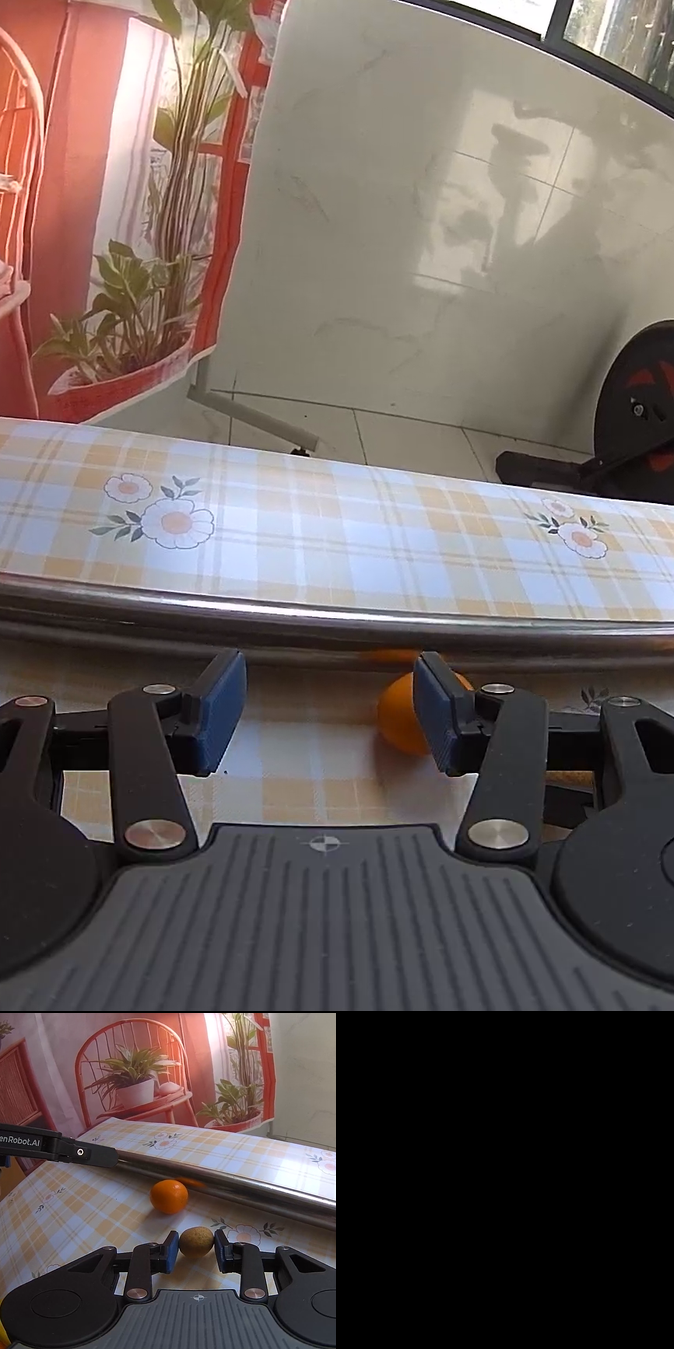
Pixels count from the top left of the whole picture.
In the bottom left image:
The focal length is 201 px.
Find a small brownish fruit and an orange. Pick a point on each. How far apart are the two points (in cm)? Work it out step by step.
Small brownish fruit: at (196, 1242), depth: about 13.7 cm
Orange: at (168, 1196), depth: about 19.6 cm
Offset across the image: about 4.0 cm
Depth offset = 19.6 - 13.7 = 5.9 cm
Total distance = sqrt(offset across the image^2 + depth offset^2) = sqrt(4.0^2 + 5.9^2) = 7.1 cm
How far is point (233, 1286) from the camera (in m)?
0.14
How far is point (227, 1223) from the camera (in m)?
0.19
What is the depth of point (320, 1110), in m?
0.96
